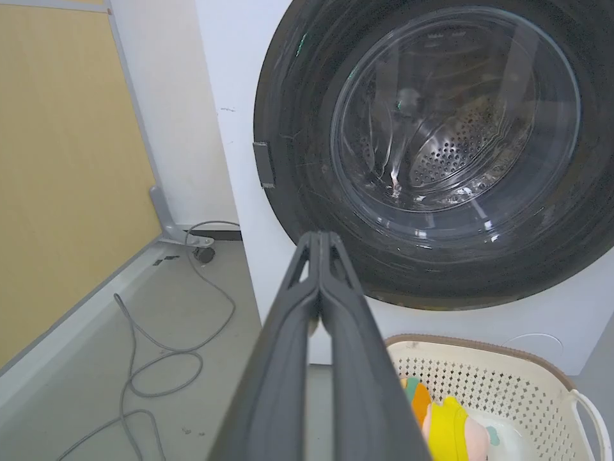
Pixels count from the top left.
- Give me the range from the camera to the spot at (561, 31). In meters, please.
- ~0.296 meters
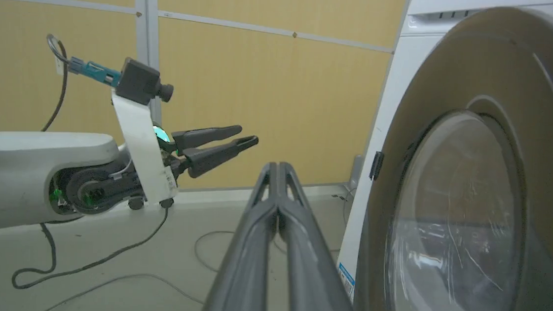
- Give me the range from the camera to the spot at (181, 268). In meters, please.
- ~0.770 meters
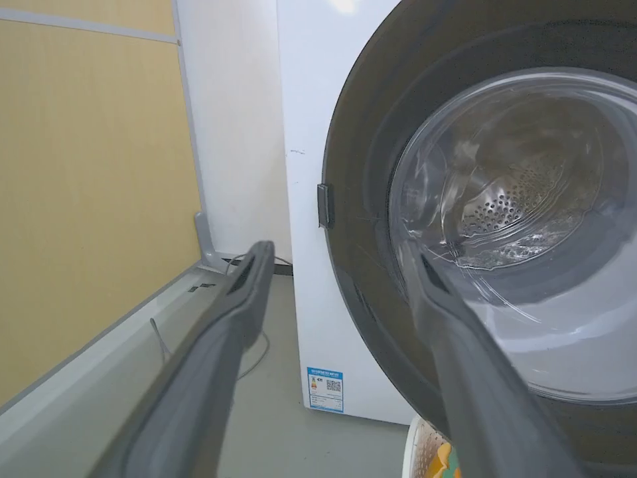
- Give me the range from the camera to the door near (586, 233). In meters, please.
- ~0.412 meters
